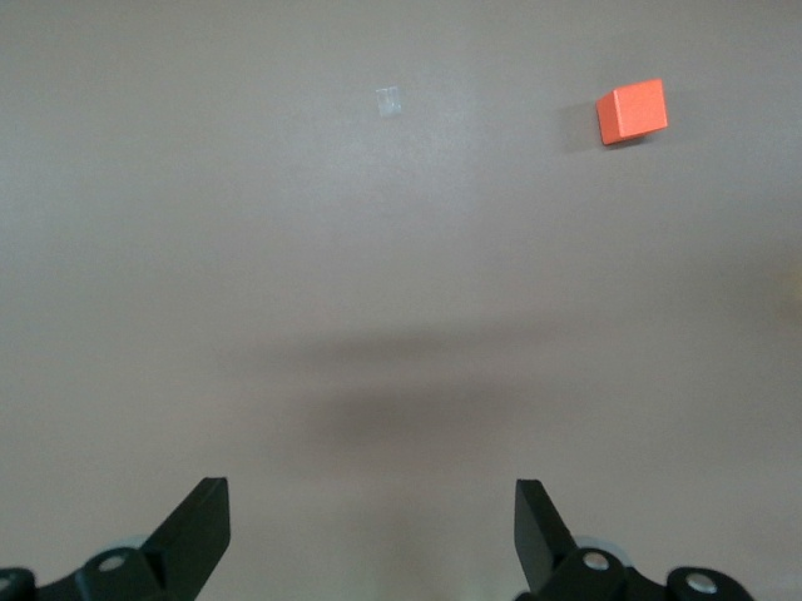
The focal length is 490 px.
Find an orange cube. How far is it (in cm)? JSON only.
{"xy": [630, 112], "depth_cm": 49.1}
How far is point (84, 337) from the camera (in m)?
0.579
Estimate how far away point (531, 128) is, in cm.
53.8
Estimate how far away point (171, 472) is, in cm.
60.6
